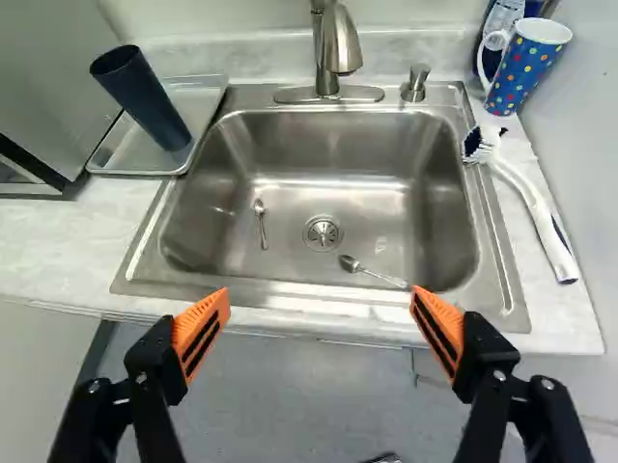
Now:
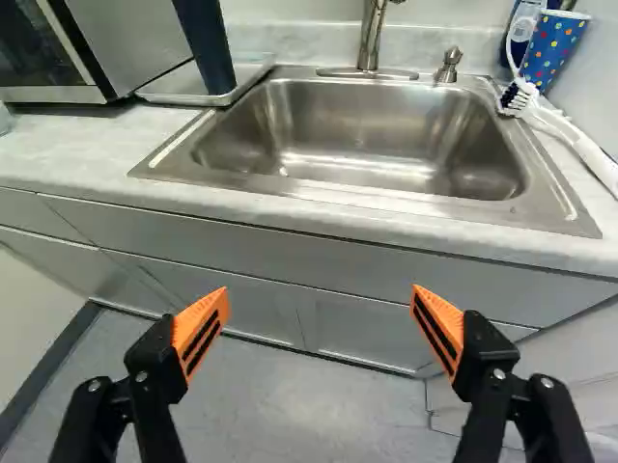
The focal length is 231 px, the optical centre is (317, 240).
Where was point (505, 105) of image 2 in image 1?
[468, 155]
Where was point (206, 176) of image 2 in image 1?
[183, 284]
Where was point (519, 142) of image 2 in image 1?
[477, 202]
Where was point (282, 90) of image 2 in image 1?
[240, 121]
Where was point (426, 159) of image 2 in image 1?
[399, 175]
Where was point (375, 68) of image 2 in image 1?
[336, 92]
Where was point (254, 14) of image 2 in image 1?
[191, 28]
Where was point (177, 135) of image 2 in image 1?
[144, 226]
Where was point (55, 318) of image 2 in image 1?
[77, 341]
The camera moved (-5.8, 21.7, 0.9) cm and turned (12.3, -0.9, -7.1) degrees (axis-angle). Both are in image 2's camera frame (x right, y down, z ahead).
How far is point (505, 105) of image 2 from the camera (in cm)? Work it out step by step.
In image 1: (468, 155)
Lens distortion: small
Without the rotation = (468, 155) rotated by (-12.3, 0.9, 7.1) degrees = (472, 226)
Shift in y = 226 - 105 = 121 px
Pixels from centre = 226 - 240 = -14 px
Depth = (focal length * move down - pixels from centre * move ahead) / shift = (231 * 21.7 - (-14) * 0.9) / 121 = (5012.7 - (-12.6)) / 121 = 5025.3 / 121 = 41.5 cm
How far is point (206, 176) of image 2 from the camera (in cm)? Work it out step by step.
In image 1: (183, 284)
Lens distortion: small
Without the rotation = (183, 284) rotated by (-12.3, 0.9, 7.1) degrees = (172, 319)
Shift in y = 319 - 176 = 143 px
Pixels from centre = 319 - 240 = 79 px
Depth = (focal length * move down - pixels from centre * move ahead) / shift = (231 * 21.7 - 79 * 0.9) / 143 = (5012.7 - 71.1) / 143 = 4941.6 / 143 = 34.6 cm
